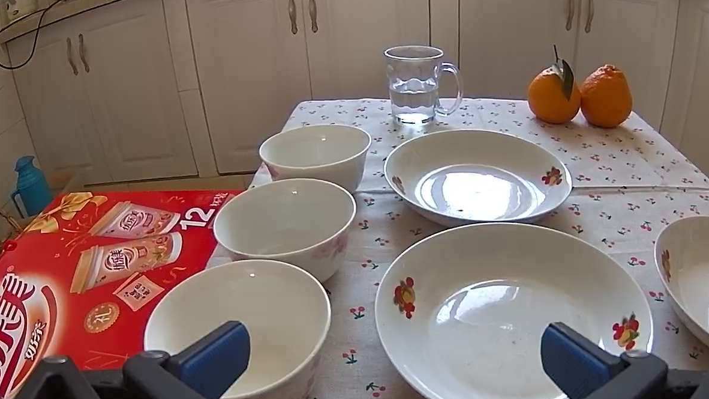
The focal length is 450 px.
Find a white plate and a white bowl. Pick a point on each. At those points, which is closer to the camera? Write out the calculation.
White plate: pixel (459, 178), depth ≈ 46.3 cm
White bowl: pixel (293, 221), depth ≈ 36.5 cm
Compare the depths: 36.5 < 46.3
Answer: white bowl
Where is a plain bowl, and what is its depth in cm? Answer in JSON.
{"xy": [306, 148], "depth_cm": 45.9}
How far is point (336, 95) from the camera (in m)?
1.332
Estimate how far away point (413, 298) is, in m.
0.301
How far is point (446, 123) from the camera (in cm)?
60.1
